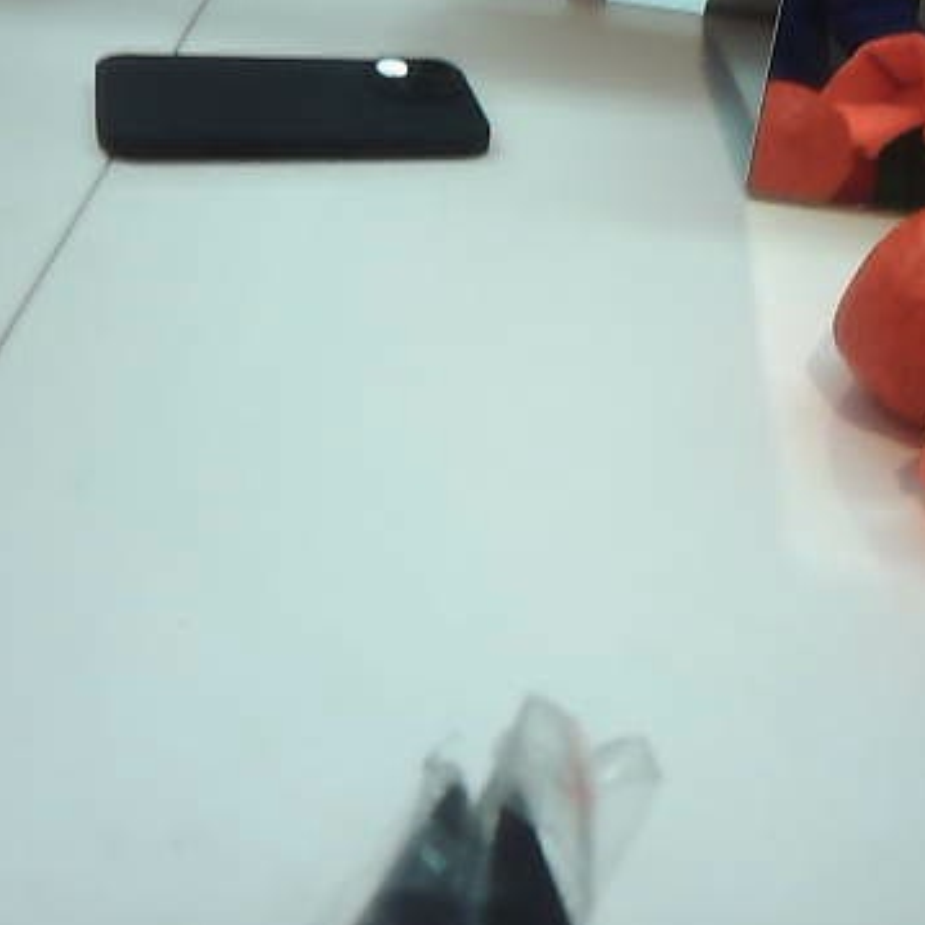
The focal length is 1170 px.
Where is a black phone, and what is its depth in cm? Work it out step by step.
Position in the image: (161, 106)
Opposite edges: (96, 106), (477, 106)
Apparent size = 477 - 96 = 381 px
True size ≈ 16.1 cm
Depth = focal length * true size / apparent size = 1170 * 16.1 / 381 = 49.4 cm
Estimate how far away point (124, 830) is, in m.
0.254
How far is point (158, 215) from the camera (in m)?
0.443
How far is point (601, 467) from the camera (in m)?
0.370
